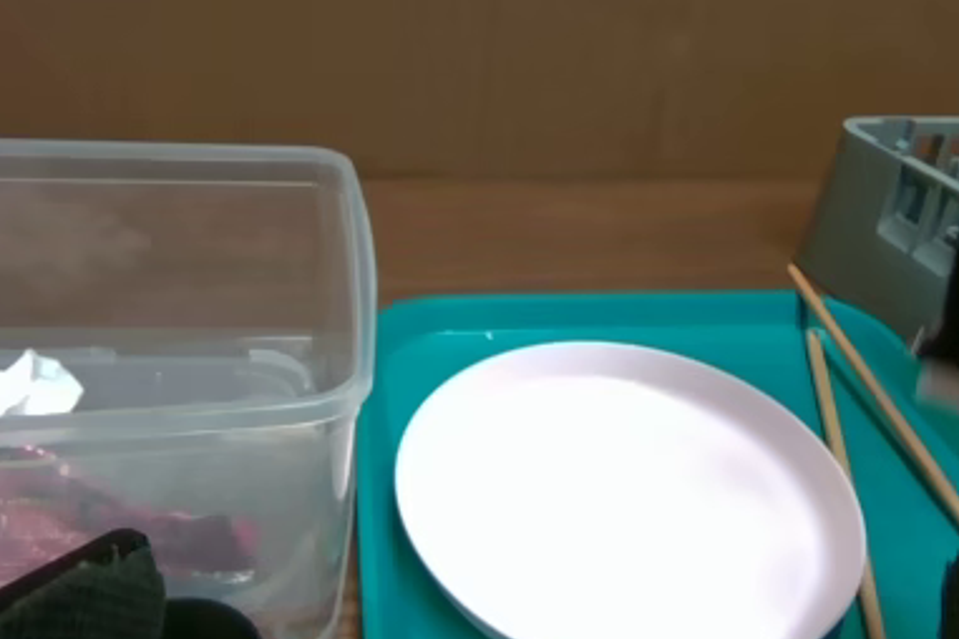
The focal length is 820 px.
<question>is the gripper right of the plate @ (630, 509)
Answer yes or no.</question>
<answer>no</answer>
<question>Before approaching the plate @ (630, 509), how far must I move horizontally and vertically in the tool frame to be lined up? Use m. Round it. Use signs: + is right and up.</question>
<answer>0.03, -0.16</answer>
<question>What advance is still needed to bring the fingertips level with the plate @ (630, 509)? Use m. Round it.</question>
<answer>0.19</answer>
